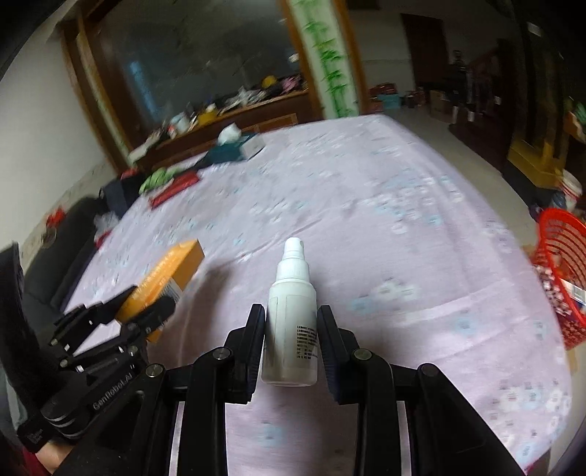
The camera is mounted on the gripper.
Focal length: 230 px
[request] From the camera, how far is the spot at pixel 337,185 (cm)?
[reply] Around 35.6 cm
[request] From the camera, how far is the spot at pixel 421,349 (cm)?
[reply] Around 15.0 cm
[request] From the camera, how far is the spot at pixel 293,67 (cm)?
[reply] Around 87.1 cm
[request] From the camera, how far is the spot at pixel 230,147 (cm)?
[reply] Around 54.6 cm
